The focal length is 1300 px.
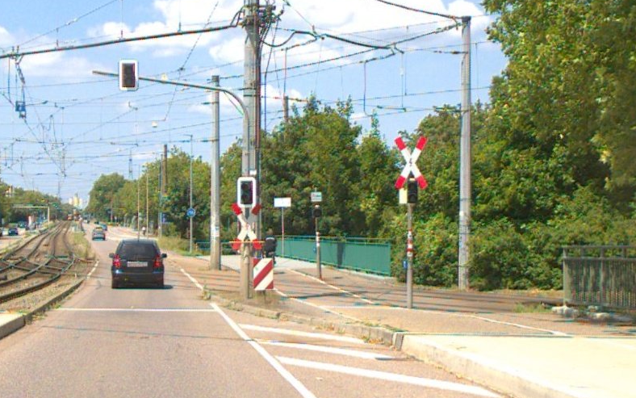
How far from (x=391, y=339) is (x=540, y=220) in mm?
21631

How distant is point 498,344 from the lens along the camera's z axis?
17888 millimetres

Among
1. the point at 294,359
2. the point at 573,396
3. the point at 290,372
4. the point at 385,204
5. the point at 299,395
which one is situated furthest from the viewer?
the point at 385,204

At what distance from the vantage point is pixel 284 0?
3854 cm

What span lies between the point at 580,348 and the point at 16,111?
2939cm

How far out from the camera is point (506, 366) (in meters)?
14.9

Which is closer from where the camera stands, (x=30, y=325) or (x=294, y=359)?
(x=294, y=359)

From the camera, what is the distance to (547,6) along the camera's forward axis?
20.9 meters

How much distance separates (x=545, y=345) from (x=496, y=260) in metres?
24.5

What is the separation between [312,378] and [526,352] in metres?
2.78

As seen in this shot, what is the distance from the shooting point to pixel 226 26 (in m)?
38.0

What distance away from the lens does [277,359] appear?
714 inches

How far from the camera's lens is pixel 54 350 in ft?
62.3

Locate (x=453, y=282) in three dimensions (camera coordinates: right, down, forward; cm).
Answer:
(449, 267, 4408)

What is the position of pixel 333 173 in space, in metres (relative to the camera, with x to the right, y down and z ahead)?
(0.65, -1.01, 55.48)

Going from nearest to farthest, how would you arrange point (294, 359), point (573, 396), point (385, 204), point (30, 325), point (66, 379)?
point (573, 396)
point (66, 379)
point (294, 359)
point (30, 325)
point (385, 204)

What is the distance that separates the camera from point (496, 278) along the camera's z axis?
1661 inches

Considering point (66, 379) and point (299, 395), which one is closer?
point (299, 395)

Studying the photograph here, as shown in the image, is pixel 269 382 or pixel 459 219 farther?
pixel 459 219

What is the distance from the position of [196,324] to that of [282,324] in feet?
5.73

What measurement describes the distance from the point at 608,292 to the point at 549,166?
17.9 meters

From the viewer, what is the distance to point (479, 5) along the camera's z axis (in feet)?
71.4

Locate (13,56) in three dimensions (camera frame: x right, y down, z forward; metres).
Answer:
(-9.78, -4.40, 41.37)
